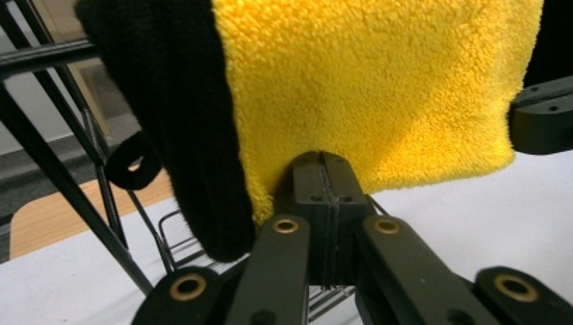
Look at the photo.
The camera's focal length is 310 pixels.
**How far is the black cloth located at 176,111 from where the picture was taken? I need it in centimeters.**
7.4 centimeters

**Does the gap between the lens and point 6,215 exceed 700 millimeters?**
Yep

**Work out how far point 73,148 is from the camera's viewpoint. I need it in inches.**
49.7 inches

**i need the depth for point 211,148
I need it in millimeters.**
80 millimeters

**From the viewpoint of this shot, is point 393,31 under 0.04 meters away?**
Nope

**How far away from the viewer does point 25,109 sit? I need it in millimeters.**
1092 millimeters

